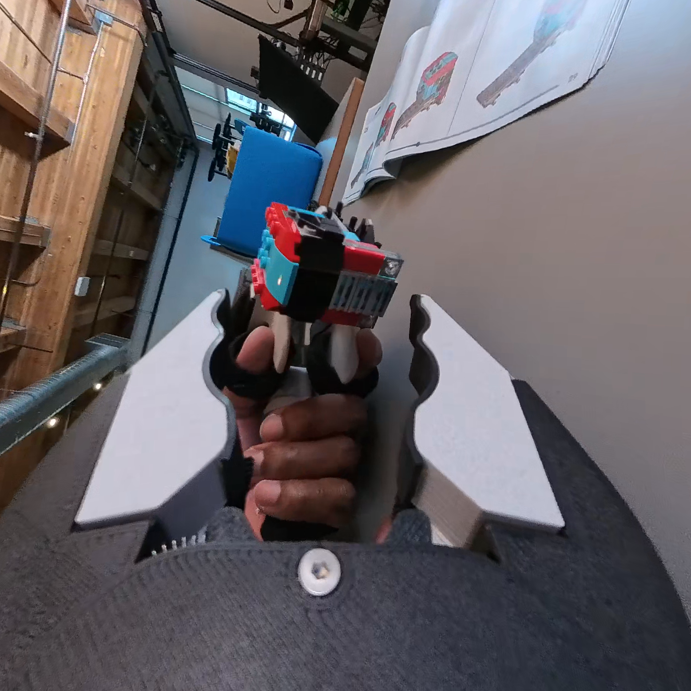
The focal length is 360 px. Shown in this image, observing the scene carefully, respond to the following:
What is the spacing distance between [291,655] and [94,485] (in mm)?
45

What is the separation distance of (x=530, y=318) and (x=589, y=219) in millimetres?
37

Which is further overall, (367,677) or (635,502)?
(635,502)

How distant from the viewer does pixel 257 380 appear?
0.615ft

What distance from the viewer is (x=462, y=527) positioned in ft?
0.224

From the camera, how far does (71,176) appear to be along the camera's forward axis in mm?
3870

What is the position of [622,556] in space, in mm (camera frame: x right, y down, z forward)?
(44, 33, 62)

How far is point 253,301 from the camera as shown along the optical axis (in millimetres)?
197

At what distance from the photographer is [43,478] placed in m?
0.063

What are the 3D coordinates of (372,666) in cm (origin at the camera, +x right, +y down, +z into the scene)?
(0.3, 3.8, 4.5)

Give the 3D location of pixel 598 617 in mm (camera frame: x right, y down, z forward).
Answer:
(35, 38, 55)

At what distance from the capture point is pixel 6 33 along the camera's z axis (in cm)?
285.6

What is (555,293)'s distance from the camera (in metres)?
0.130

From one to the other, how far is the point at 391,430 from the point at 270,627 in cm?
16.9

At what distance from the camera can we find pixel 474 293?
172 millimetres

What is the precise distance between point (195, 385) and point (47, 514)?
3.5 centimetres

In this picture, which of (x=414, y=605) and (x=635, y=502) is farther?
(x=635, y=502)

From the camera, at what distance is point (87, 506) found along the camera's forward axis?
0.197 feet

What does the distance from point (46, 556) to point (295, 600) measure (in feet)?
0.129

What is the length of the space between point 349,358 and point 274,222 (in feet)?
0.253
